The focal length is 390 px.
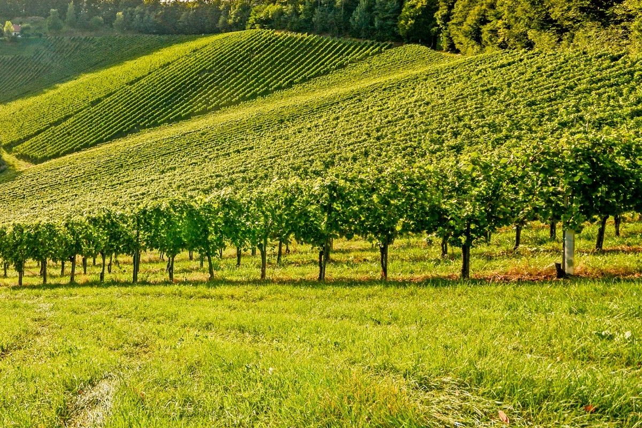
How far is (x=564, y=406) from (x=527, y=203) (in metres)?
9.68

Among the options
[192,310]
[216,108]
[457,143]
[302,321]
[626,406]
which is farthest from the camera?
[216,108]

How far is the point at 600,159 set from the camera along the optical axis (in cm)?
1077

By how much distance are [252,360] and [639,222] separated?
766 inches

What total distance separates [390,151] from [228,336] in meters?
30.7

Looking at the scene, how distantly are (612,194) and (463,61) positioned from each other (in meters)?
48.2

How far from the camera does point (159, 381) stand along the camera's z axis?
4746 mm

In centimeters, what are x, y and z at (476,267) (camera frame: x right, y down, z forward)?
(533, 184, 1348)

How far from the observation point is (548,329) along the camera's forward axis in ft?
18.8

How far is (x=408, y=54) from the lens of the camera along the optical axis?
218 ft

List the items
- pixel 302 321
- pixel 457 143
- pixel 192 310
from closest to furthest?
pixel 302 321
pixel 192 310
pixel 457 143

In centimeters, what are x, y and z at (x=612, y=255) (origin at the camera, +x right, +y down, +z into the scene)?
(891, 128, 1201)

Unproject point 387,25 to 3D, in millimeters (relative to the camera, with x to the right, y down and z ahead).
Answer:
(13474, -38150, 79562)

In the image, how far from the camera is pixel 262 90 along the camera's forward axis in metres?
69.6

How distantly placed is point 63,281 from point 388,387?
88.1 feet

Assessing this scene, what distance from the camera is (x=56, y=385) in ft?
16.2

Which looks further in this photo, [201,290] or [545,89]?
[545,89]

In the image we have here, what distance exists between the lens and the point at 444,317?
7250 mm

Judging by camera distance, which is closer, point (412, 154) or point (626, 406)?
point (626, 406)

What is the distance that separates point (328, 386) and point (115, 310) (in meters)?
10.7

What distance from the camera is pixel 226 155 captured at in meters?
48.4

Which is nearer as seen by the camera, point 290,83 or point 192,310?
point 192,310

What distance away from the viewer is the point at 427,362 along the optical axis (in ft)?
14.0
